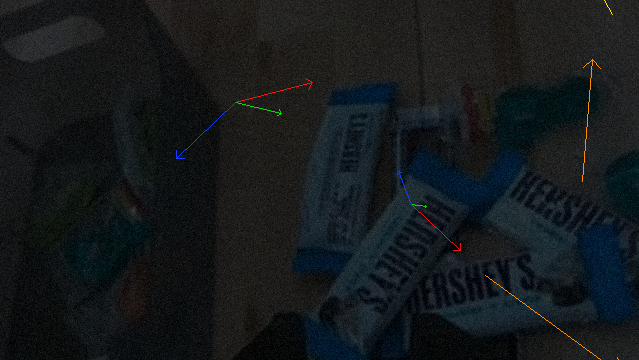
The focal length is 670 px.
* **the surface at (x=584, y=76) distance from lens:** 278 millimeters.
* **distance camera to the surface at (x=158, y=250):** 264 millimeters.
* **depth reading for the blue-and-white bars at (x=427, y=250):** 258 millimeters.
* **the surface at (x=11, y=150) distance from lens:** 375 millimeters.
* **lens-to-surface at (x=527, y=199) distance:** 259 millimeters.
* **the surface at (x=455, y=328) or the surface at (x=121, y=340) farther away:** The surface at (x=121, y=340).
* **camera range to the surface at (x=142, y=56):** 335 millimeters.
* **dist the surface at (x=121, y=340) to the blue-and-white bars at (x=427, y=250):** 119 millimeters.
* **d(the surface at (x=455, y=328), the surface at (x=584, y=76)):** 210 millimeters.
